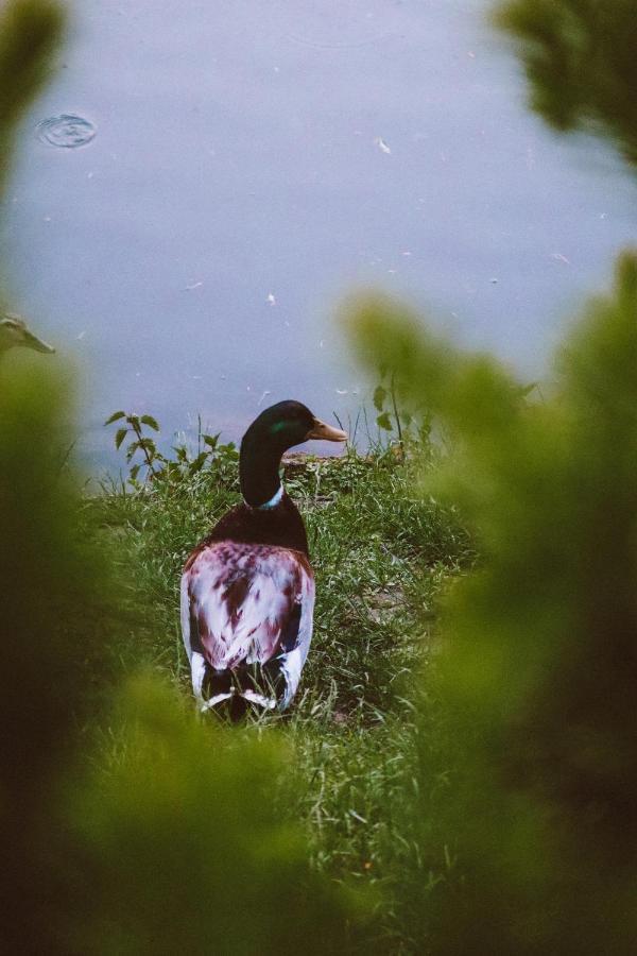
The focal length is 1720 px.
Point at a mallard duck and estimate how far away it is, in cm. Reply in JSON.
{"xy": [254, 578], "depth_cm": 210.1}
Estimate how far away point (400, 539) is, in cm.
258.3
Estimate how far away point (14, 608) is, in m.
0.963
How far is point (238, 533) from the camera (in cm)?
219.1
